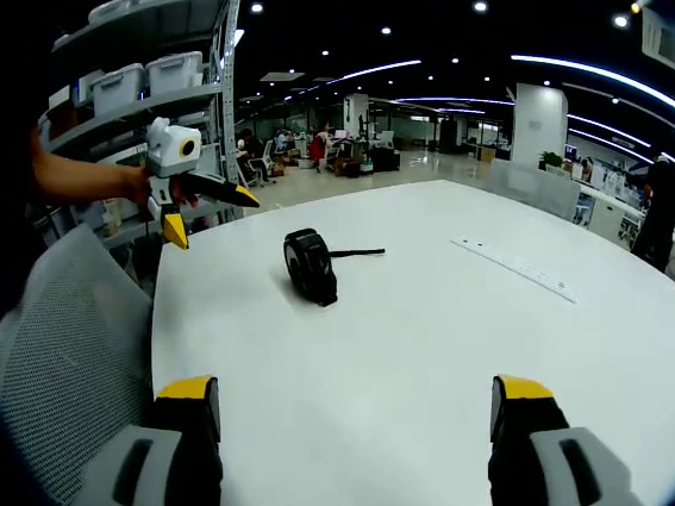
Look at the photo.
How far is the spot at (238, 338) from me, looking through this camera (m)? Leave out the unit.
0.286
Looking at this photo, what's the depth of the tape measure at (311, 266) (m)? Leave out the unit.
0.329
Estimate how far the tape measure at (311, 266) lies from the spot at (205, 337) in the physical scene. [m] Leave out the unit.
0.175
What depth does the camera see the spot at (167, 333) at (m)? Leave out the unit.
0.286
How much further from the camera does the spot at (366, 122) appear to be than the spot at (325, 262) (m)? Leave out the unit.
5.027
From the camera, how far is the spot at (502, 295) (m)? Leave out the unit.
0.329
distance camera the spot at (442, 100)
[m] Leave out the unit.
5.128
Quick sanity check: the spot at (205, 337) more than 0.5m out from the camera? Yes or no?
No
